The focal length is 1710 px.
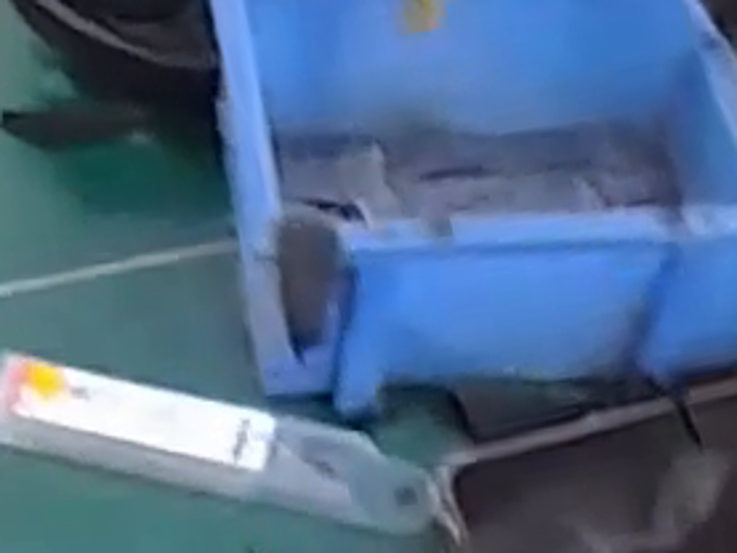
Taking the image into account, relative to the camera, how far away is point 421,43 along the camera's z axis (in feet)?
1.79

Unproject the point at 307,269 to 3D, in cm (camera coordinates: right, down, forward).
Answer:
(-1.6, -0.2, 45.4)

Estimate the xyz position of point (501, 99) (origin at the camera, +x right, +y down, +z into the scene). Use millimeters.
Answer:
(43, -58, 563)

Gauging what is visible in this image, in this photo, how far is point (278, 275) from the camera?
0.46 meters

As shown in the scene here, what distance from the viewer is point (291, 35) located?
53.5 centimetres

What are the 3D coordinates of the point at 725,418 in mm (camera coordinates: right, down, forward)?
(99, 40, 487)

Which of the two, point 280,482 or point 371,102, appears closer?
point 280,482

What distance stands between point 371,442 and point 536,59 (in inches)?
5.64

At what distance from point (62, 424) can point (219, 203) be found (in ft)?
0.34

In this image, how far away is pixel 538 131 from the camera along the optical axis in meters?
0.57

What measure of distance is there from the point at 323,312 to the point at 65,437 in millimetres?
82

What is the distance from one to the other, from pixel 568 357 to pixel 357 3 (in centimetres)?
12.7

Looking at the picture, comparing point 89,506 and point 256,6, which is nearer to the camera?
point 89,506

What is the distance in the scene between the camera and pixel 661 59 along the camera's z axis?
21.96 inches

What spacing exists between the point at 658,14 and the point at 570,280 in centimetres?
11.5

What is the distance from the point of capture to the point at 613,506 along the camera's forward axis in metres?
0.46

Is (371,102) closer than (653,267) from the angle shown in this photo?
No

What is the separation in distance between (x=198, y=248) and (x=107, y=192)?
0.04 metres

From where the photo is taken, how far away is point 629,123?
0.57m

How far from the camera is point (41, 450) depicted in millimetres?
479

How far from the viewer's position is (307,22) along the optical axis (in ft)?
1.75
